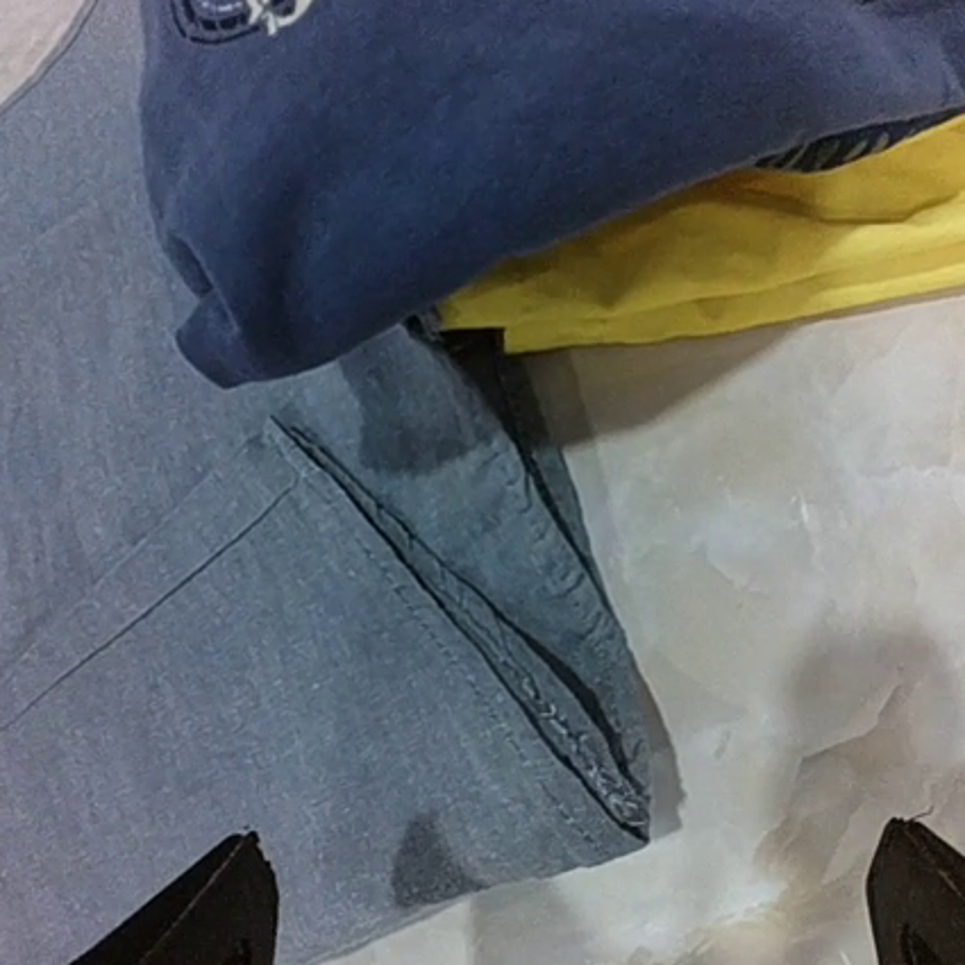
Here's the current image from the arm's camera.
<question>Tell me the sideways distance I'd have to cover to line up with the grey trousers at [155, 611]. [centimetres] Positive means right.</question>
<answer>-10.3</answer>
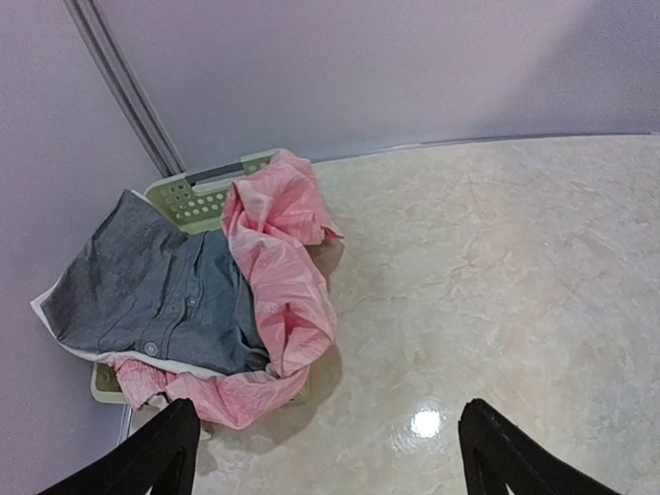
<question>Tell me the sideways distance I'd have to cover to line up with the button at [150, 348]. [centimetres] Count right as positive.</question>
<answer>-14.7</answer>
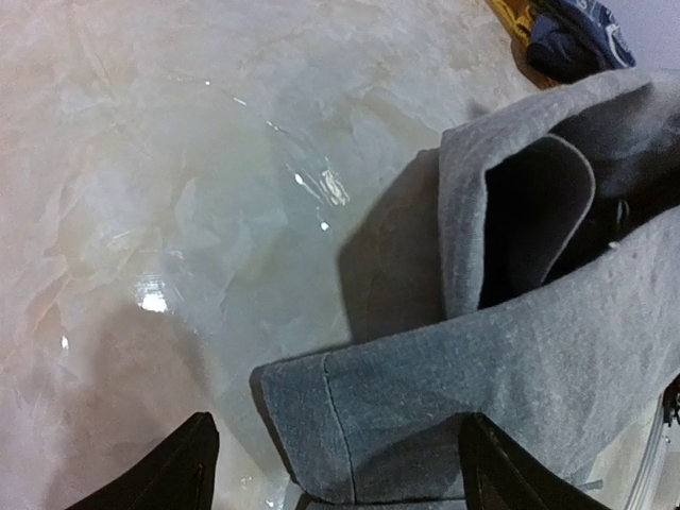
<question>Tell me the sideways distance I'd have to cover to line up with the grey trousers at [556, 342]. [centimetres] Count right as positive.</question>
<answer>6.5</answer>
